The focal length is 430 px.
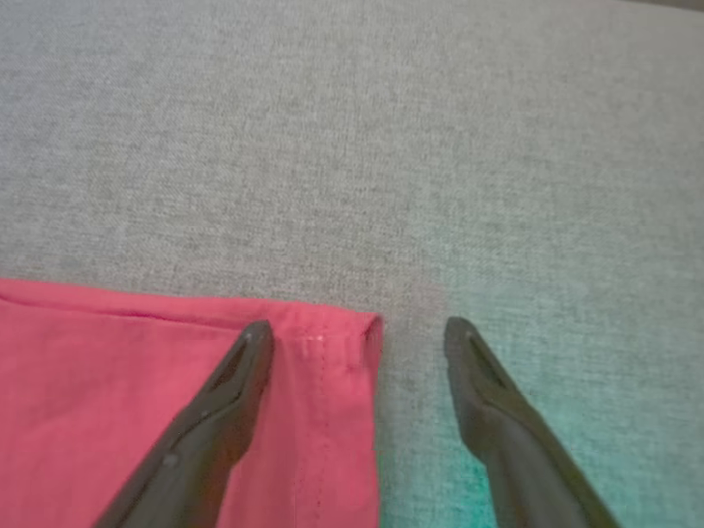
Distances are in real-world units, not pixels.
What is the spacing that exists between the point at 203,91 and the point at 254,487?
4.80 inches

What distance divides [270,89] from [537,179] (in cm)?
9.0

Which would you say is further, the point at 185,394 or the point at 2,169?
the point at 2,169

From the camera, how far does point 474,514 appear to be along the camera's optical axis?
3.55 inches

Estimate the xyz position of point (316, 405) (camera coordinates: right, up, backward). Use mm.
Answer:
(-8, -33, -96)

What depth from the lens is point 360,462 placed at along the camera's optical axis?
0.298 feet

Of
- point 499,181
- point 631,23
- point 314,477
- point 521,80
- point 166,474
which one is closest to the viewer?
point 166,474

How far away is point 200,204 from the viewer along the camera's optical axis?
12.2 cm

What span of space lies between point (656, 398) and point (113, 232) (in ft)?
0.49

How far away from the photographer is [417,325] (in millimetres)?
108

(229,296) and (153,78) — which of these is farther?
(153,78)

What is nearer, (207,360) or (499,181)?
(207,360)

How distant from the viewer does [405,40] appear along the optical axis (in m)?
0.16

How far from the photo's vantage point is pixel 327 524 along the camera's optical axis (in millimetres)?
85

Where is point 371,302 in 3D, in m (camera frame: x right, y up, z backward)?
(0.005, -0.010, -0.111)

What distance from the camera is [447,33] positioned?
6.47 inches

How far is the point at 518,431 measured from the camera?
0.235 feet

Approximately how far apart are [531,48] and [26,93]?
0.580ft

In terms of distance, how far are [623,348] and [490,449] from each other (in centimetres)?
5.7

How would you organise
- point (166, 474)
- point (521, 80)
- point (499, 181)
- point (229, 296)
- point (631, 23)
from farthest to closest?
1. point (631, 23)
2. point (521, 80)
3. point (499, 181)
4. point (229, 296)
5. point (166, 474)

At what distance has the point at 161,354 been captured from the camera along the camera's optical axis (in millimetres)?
101

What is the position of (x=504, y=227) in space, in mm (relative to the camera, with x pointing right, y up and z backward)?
(44, 10, -123)

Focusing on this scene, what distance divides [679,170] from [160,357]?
16.5 cm
